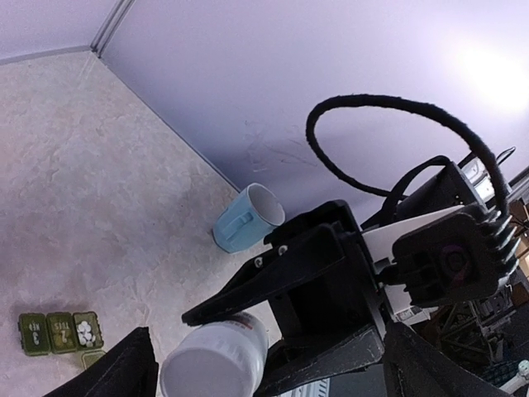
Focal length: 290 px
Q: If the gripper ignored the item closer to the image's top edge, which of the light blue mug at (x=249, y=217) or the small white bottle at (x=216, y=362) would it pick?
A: the small white bottle
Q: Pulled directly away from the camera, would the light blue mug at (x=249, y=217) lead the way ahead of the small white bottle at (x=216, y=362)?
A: yes
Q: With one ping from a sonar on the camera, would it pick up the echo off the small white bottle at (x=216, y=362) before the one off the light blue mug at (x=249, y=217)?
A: yes
